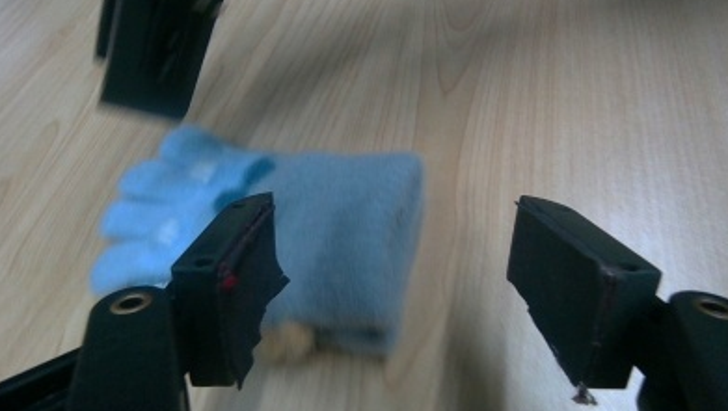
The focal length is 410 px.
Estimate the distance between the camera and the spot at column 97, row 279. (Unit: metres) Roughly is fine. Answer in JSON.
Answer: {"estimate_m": 0.16}
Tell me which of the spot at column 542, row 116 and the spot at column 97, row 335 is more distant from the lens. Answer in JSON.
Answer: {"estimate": "spot at column 542, row 116"}
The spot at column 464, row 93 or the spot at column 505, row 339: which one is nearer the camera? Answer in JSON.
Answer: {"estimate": "spot at column 505, row 339"}
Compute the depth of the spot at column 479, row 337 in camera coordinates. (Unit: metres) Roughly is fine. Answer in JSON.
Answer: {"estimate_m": 0.13}
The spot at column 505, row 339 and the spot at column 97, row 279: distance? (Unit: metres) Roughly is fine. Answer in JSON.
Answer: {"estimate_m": 0.15}
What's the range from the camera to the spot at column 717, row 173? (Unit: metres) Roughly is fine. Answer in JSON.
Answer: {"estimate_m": 0.14}
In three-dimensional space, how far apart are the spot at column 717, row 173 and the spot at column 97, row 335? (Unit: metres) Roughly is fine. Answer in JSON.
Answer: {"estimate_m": 0.19}
